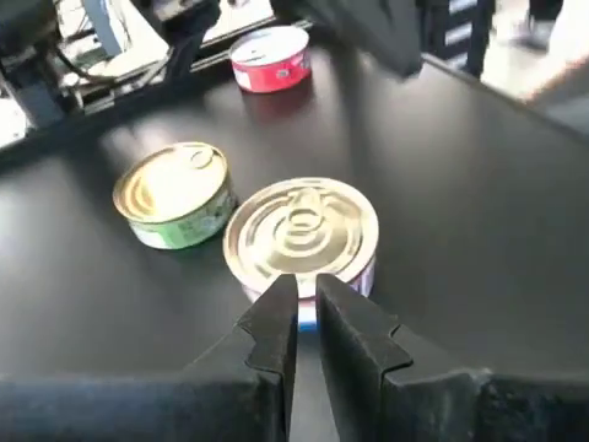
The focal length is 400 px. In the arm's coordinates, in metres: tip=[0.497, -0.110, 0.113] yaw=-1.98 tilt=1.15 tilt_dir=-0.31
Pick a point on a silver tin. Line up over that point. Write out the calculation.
Silver tin: at (301, 233)
Going straight down, the gripper lands at: (345, 431)
Offset right in the image ≈ -0.006 m
Offset up in the image ≈ 0.067 m
Image right, in the arm's axes = (cos(yaw), sin(yaw)) = (cos(-1.98), sin(-1.98)) = (-0.398, -0.917)
Image up, in the arm's axes = (-sin(yaw), cos(yaw)) = (0.917, -0.398)
Move = offset right * image right + offset up * image up = -0.006 * (-0.398, -0.917) + 0.067 * (0.917, -0.398) = (0.064, -0.021) m
Goal = tip + move = (0.497, -0.110) + (0.064, -0.021) = (0.561, -0.131) m
Distance to move = sqrt(0.064^2 + (-0.021)^2) = 0.067 m
Lined up already (within 0.02 m)? 0.067 >= 0.02, so no
